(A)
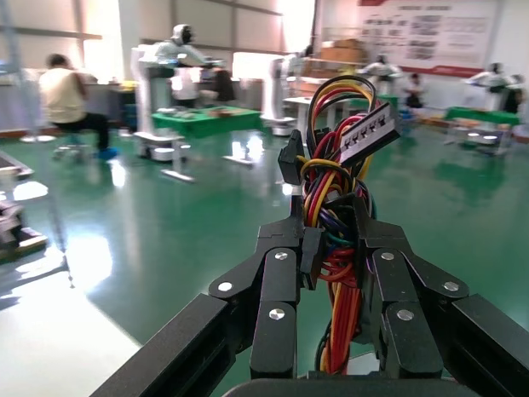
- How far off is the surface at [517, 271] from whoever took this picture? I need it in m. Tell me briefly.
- 2.26 m from the camera.
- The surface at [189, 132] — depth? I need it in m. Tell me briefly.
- 3.62 m or so.
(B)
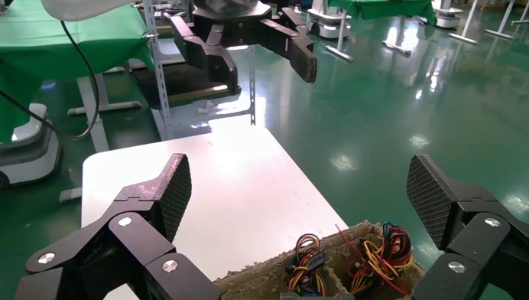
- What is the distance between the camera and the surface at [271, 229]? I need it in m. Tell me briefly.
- It's about 0.77 m away.
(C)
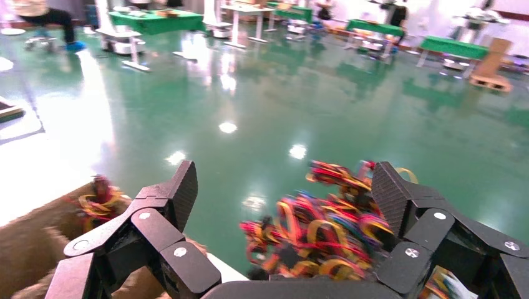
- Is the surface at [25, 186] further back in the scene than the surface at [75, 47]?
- nope
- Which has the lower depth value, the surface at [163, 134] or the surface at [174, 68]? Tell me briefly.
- It looks like the surface at [163, 134] is nearer.
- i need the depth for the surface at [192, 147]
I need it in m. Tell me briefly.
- The camera is 2.12 m from the surface at [192, 147].
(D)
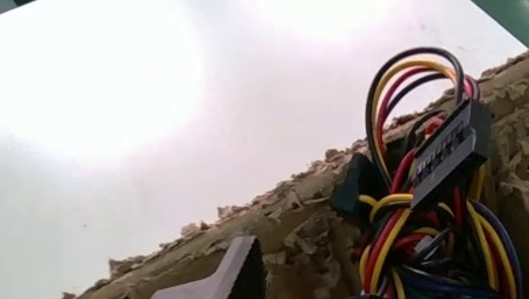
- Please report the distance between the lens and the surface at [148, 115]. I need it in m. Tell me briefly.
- About 0.65 m.
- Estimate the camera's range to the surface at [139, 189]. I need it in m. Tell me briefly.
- About 0.59 m from the camera.
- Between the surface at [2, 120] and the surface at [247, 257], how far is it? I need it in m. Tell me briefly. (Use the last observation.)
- 0.65 m or so.
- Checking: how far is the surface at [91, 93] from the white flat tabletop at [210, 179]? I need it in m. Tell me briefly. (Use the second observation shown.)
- Around 0.86 m, point to point.
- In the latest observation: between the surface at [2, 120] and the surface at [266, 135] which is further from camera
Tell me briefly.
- The surface at [2, 120] is the more distant one.
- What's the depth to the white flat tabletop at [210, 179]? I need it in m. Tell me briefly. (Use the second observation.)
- It's roughly 0.92 m from the lens.
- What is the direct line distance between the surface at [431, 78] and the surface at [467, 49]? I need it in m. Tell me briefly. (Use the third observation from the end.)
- Roughly 1.23 m in a straight line.
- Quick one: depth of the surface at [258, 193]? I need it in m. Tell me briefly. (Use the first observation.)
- Looks like 3.42 m.
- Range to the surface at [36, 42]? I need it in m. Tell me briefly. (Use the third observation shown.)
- Roughly 3.78 m from the viewpoint.
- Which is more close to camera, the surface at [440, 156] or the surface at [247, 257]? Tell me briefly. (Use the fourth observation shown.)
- The surface at [247, 257] is closer.
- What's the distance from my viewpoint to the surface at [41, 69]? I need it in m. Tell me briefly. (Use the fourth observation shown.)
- It's roughly 0.77 m from the lens.
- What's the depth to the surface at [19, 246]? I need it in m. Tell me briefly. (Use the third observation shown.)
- Its depth is about 0.39 m.
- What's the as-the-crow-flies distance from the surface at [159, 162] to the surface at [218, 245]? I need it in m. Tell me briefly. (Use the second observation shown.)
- Roughly 0.36 m.
